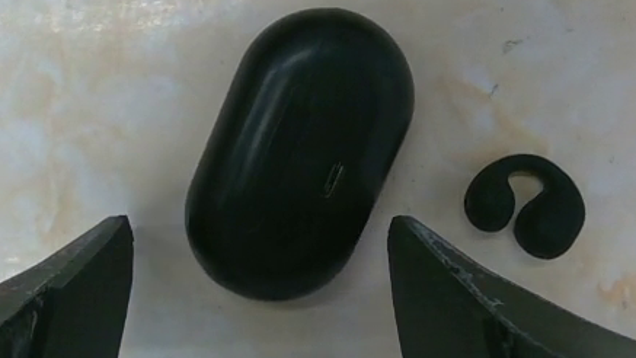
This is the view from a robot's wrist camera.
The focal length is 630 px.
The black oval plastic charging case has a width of 3.9cm.
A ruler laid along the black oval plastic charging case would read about 6.7cm.
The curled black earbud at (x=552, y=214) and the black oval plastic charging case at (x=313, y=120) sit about 6.2cm from each other.
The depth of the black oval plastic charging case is 13.4cm.
